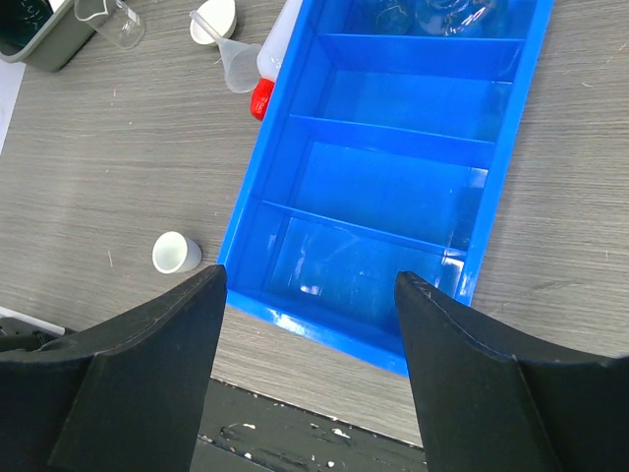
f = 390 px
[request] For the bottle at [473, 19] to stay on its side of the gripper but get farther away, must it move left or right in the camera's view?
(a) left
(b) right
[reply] (b) right
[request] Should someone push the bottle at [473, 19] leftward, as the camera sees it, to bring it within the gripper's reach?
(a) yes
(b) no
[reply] (a) yes
